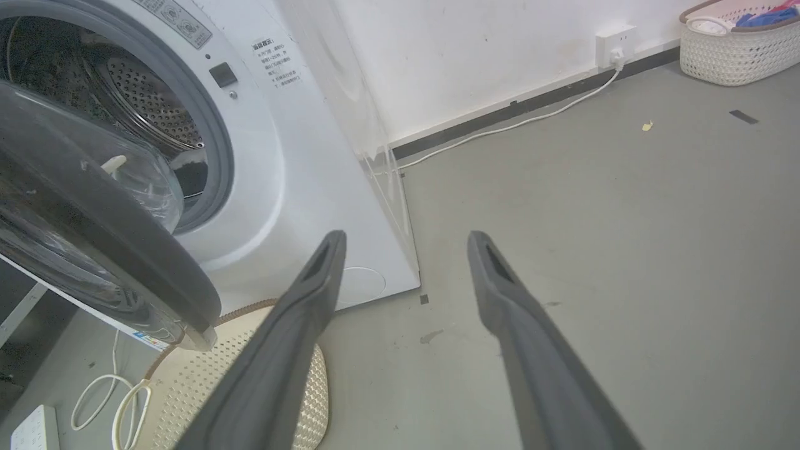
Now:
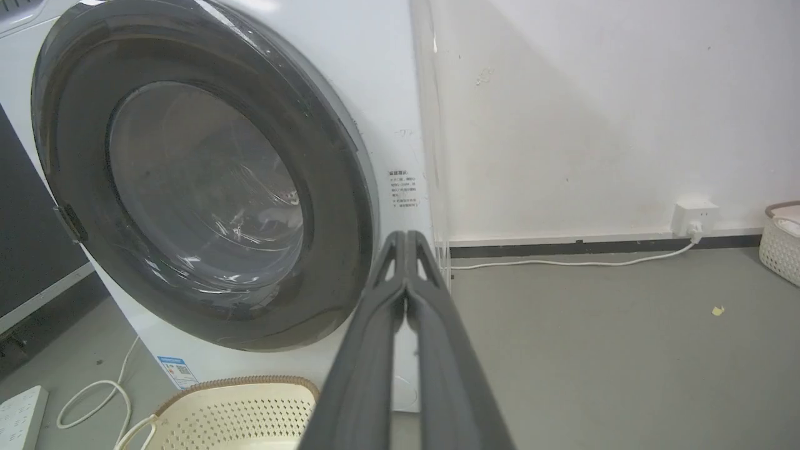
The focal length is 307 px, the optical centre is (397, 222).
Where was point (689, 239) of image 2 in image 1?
[614, 68]
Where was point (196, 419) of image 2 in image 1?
[191, 371]
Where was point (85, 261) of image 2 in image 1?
[33, 283]
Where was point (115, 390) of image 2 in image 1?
[115, 380]
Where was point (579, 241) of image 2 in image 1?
[513, 103]
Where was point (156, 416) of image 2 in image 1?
[147, 379]
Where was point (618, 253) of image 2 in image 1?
[552, 104]
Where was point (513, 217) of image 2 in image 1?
[444, 96]
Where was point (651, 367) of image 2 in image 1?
[592, 193]
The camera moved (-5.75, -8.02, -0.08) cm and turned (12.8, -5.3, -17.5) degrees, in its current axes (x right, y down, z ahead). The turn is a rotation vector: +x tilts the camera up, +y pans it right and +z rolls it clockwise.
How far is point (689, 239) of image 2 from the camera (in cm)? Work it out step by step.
Same point in image 1: (614, 68)
Lens distortion: too large to triangulate
Depth ~ 85.6 cm
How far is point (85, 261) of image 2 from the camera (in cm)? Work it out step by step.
Same point in image 1: (33, 283)
Lens distortion: too large to triangulate
Depth ~ 102.7 cm
